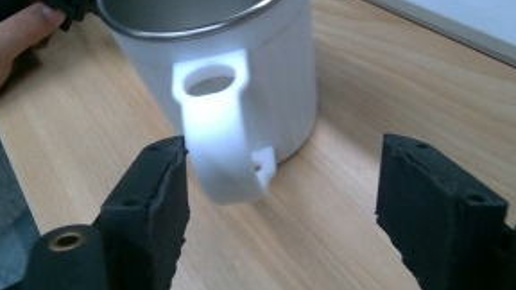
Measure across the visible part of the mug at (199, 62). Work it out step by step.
Physical span ≈ 7.8 cm
Edge pixels: (134, 67), (313, 54)
Apparent span = √((313 - 134)² + (67 - 54)²) = 179 px
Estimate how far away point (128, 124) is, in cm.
25.0
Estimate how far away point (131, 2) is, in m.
0.18
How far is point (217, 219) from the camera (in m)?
0.20
